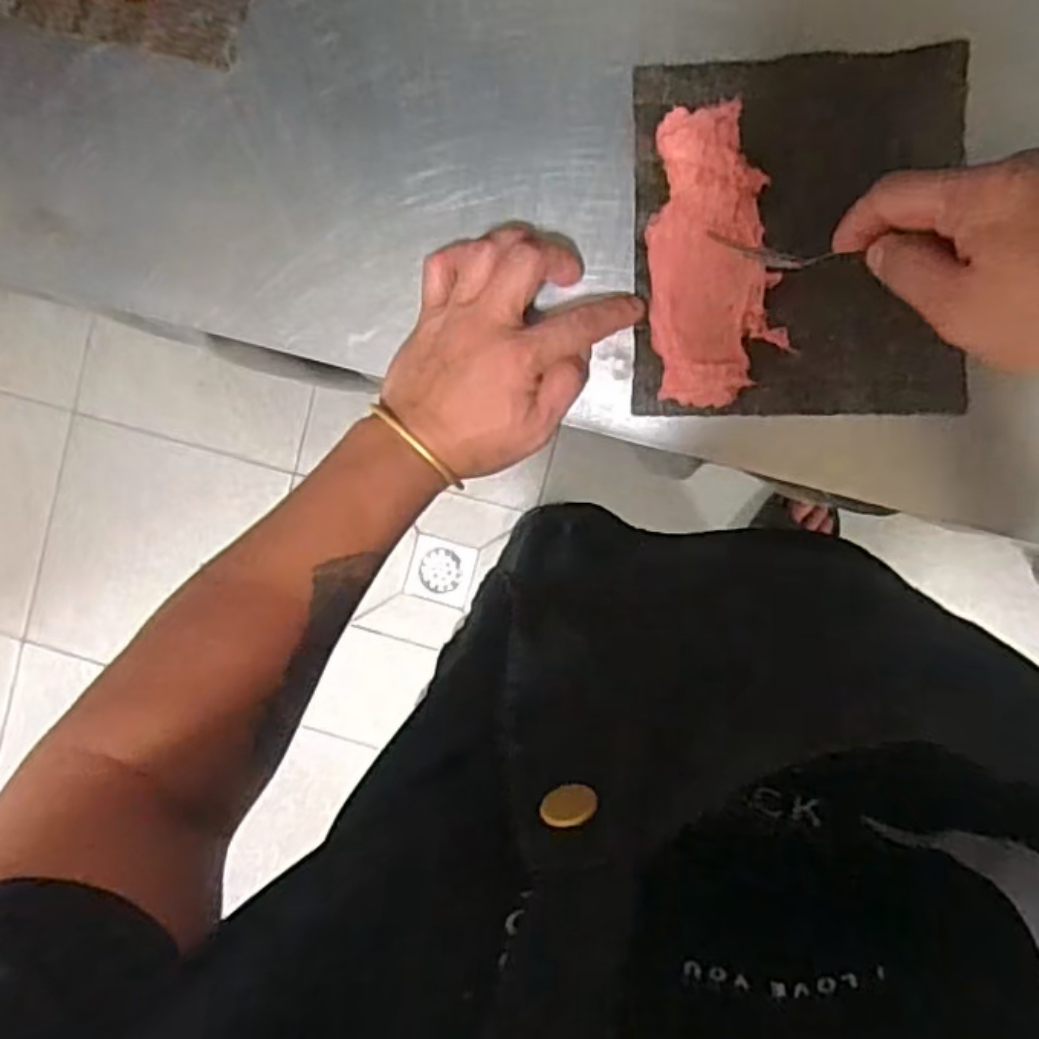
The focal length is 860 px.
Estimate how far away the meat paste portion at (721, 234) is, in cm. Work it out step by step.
Opposite edges: (684, 107), (727, 407)
Physical span ~ 17.1 cm
Span in pixels = sqrt((727 - 684)**2 + (407 - 107)**2) = 303 px
Distance from the camera = focal length * physical span / span in pixels = 860 * 17.1 / 303 = 48.5 cm
